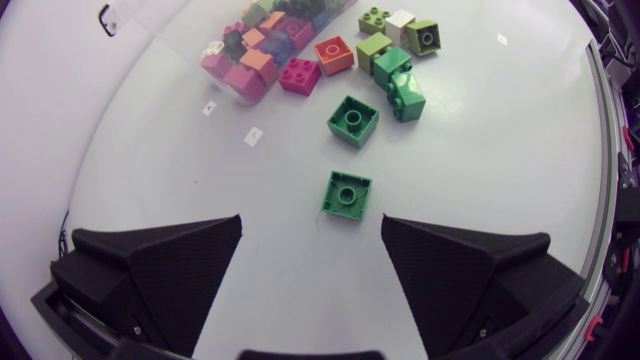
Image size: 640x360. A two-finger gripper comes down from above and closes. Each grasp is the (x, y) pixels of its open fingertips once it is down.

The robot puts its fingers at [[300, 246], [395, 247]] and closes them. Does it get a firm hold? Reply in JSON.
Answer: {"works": false, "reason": "misses"}

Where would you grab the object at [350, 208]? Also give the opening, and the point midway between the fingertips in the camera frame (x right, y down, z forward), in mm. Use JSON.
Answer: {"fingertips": [[317, 190], [381, 206]], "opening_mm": 54, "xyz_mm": [30, 28, 178]}

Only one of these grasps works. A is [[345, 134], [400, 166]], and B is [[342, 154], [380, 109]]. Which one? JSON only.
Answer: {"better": "B", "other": "finger_hits_object"}

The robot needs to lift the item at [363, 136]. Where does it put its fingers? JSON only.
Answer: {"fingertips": [[329, 112], [381, 141]]}

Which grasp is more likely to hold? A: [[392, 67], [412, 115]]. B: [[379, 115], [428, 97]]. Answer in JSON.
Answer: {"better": "B", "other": "too_narrow"}

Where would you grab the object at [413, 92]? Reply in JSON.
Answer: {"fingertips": [[370, 90], [418, 70]]}

